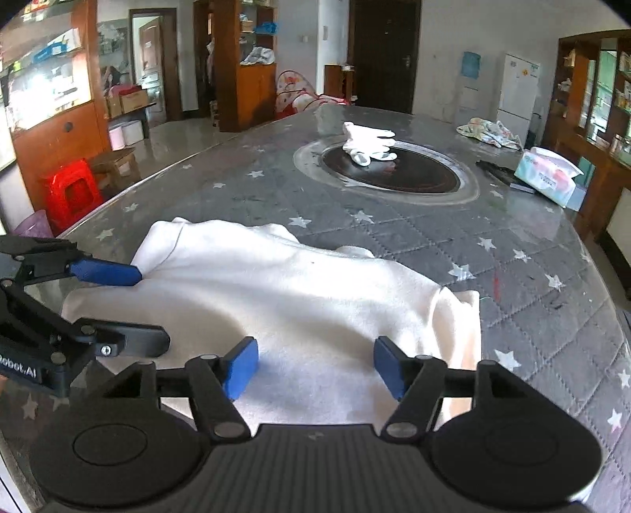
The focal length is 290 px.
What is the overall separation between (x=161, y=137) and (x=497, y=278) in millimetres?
4131

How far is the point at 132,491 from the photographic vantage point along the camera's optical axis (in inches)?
1.21

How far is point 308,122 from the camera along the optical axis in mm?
686

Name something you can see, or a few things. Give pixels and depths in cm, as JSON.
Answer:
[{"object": "red stool", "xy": [73, 190], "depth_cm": 121.9}]

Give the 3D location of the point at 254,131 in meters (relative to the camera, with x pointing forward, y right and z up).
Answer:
(0.610, -0.139, 0.326)

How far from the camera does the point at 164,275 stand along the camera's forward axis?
200 mm

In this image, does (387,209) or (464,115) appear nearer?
(387,209)

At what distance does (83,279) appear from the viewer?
16.8 centimetres

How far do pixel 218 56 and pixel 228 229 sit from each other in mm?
3425

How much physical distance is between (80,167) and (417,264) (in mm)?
1848

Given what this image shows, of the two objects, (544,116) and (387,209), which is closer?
(387,209)

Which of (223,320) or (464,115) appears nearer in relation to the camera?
(223,320)

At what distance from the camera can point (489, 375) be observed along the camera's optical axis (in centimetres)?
7.5

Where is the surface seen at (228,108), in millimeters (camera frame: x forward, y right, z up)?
(2908, -993, 1900)

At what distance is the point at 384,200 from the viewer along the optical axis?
34.9 cm

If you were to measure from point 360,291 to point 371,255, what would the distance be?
0.054 m

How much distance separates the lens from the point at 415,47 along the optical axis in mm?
3064

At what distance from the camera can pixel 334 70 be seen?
126.57 inches
